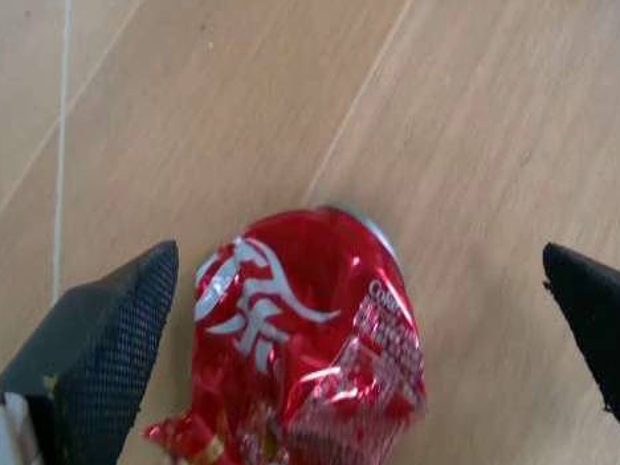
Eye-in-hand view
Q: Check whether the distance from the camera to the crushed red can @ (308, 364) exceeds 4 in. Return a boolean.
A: True
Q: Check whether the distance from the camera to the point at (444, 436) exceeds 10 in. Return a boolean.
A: False
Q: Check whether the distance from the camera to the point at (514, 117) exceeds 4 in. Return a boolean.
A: True
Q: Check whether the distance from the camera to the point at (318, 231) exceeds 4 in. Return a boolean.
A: True
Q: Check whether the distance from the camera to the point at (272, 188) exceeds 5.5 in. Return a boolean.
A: True
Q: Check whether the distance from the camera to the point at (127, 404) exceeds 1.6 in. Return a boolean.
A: True
